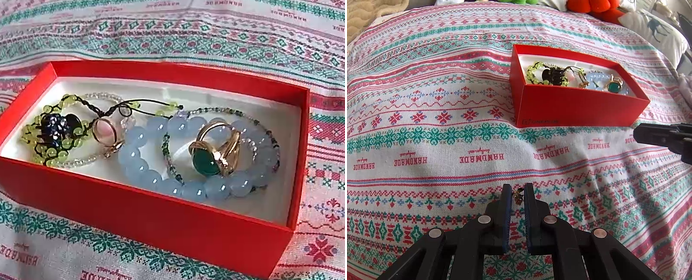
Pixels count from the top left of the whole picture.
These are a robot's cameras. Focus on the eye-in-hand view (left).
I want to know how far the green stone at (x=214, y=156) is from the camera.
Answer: 14.0 cm.
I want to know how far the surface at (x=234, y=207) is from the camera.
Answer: 13.7 cm.
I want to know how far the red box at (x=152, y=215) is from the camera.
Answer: 13.4 cm.
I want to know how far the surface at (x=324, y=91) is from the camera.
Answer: 22.9 cm.
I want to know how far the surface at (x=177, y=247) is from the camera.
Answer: 15.0 cm.
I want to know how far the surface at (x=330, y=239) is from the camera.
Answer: 15.0 cm.
